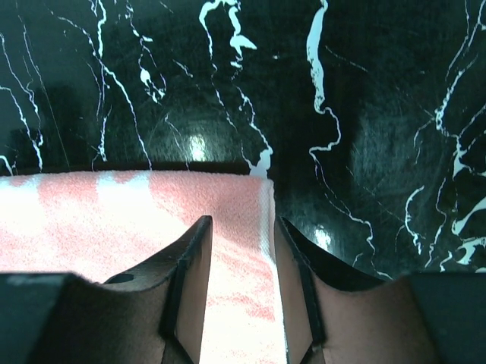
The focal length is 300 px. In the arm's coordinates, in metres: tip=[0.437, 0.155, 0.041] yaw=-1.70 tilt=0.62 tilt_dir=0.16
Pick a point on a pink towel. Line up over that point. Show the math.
Pink towel: at (89, 224)
Spot straight below the gripper: (248, 213)
Error right in the picture ≈ -0.104 m
Error up in the picture ≈ -0.017 m
Picture right, in the arm's axes = (cos(yaw), sin(yaw)) = (cos(-1.70), sin(-1.70)) = (-0.129, -0.992)
Picture up, in the arm's axes = (-sin(yaw), cos(yaw)) = (0.992, -0.129)
Move = error right × picture right + error up × picture up = -0.104 × (-0.129, -0.992) + (-0.017) × (0.992, -0.129) = (-0.003, 0.105) m
New position = tip + move = (0.437, 0.155) + (-0.003, 0.105) = (0.434, 0.260) m
Length of the move = √((-0.003)² + 0.105²) = 0.105 m
Already lined up (within 0.02 m)? 0.105 ≥ 0.02, so no
